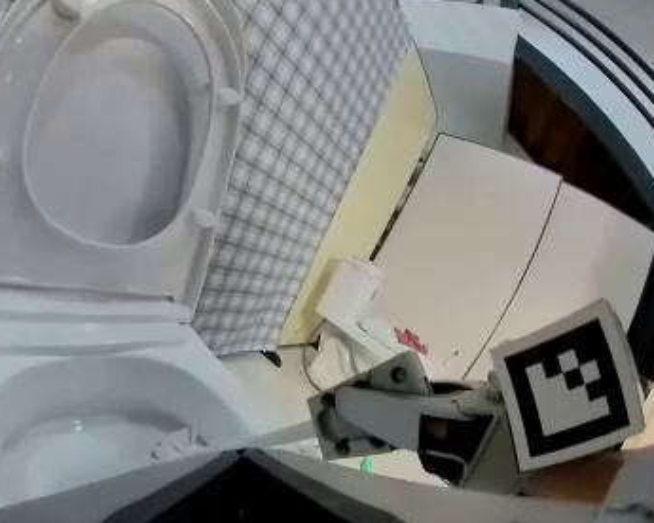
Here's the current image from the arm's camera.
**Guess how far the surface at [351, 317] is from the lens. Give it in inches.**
Roughly 53.9 in from the viewpoint.

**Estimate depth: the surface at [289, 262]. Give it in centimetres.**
118.9 cm from the camera.

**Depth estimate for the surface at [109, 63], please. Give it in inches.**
The surface at [109, 63] sits about 10.5 in away.

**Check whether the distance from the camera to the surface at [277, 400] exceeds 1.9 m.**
no

